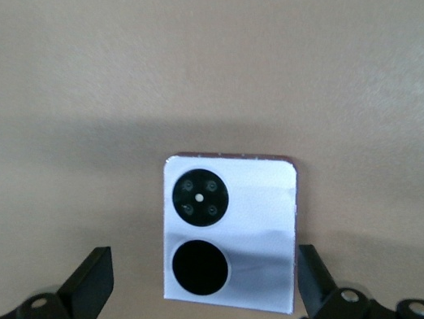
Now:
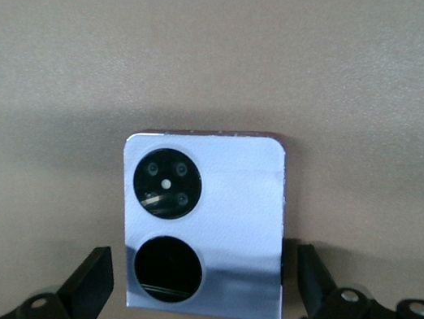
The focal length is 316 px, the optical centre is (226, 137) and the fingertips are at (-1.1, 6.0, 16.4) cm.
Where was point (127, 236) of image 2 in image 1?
[165, 240]
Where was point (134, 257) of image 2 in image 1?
[172, 257]
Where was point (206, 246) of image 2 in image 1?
[231, 248]
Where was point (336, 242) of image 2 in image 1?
[344, 233]
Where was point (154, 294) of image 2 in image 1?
[188, 288]
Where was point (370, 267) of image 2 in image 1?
[375, 254]
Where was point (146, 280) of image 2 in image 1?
[181, 276]
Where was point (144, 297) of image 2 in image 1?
[179, 291]
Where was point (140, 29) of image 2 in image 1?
[176, 68]
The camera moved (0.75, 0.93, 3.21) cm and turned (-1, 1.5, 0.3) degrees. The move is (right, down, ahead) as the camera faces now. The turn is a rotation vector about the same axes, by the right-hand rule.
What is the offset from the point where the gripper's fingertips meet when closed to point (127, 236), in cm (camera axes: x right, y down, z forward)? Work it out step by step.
Same point in image 1: (165, 240)
Lens distortion: small
With the camera's turn undone = (165, 240) rotated by (1, -1.5, -0.3) degrees = (157, 235)
Parallax in x = 157 - 127 = 30 px
Pixels from centre = 157 - 226 = -69 px
Depth = (focal length × move right - pixels from centre × move ahead) / parallax = (316 × 0.75 - (-69) × 3.21) / 30 = (237 - (-221.49)) / 30 = 458.49 / 30 = 15.3 cm
Right of the camera = (x - centre x) × depth / focal length = (127 - 226) × 15.3 / 316 = -4.8 cm
Down from the camera = (y - centre y) × depth / focal length = (236 - 137) × 15.3 / 316 = 4.8 cm
From the fingertips = (right, down, depth) - fingertips = (-4.8, 4.8, 15.3) - (-1.1, 6.0, 16.4) = (-3.7, -1.2, -1.1) cm
Between the fingers? maybe
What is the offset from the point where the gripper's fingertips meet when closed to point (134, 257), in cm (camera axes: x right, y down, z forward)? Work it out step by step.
Same point in image 1: (172, 257)
Lens distortion: small
With the camera's turn undone = (172, 257) rotated by (1, -1.5, -0.3) degrees = (164, 252)
Parallax in x = 164 - 134 = 30 px
Pixels from centre = 164 - 226 = -62 px
Depth = (focal length × move right - pixels from centre × move ahead) / parallax = (316 × 0.75 - (-62) × 3.21) / 30 = (237 - (-199.02)) / 30 = 436.02 / 30 = 14.5 cm
Right of the camera = (x - centre x) × depth / focal length = (134 - 226) × 14.5 / 316 = -4.2 cm
Down from the camera = (y - centre y) × depth / focal length = (257 - 137) × 14.5 / 316 = 5.5 cm
From the fingertips = (right, down, depth) - fingertips = (-4.2, 5.5, 14.5) - (-1.1, 6.0, 16.4) = (-3.1, -0.5, -1.9) cm
Between the fingers? maybe
